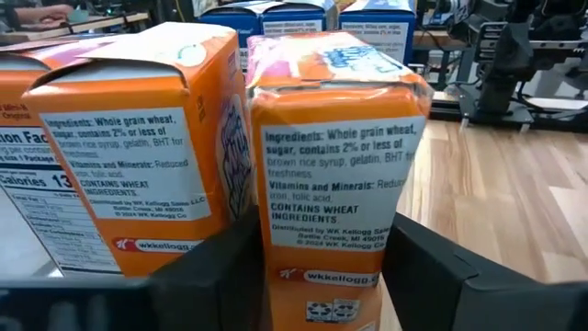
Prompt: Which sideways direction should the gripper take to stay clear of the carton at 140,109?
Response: Right

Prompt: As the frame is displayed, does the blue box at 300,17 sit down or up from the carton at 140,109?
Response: Up

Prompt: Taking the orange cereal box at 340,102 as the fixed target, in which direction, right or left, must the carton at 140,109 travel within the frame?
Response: Right

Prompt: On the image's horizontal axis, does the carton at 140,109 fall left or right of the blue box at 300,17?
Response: Left

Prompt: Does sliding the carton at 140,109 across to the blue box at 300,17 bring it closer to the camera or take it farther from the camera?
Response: Farther

